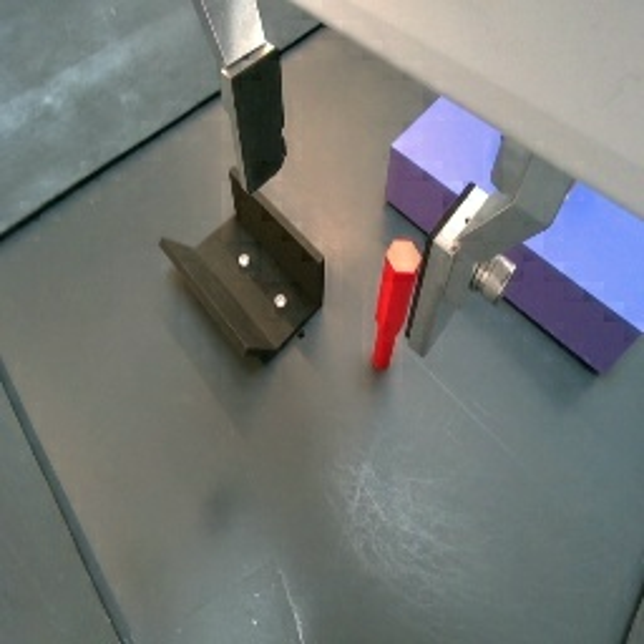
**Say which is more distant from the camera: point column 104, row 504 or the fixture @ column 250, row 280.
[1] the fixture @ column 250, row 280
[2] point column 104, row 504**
1

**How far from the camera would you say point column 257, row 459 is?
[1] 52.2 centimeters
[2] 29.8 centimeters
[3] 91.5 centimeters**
2

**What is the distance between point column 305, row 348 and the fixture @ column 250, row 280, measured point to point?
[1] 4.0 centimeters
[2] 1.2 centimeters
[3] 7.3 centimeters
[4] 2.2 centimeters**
3

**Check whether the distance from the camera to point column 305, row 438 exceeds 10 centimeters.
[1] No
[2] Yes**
2

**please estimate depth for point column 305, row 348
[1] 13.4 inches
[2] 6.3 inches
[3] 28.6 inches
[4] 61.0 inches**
1

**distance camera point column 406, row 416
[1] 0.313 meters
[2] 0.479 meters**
1

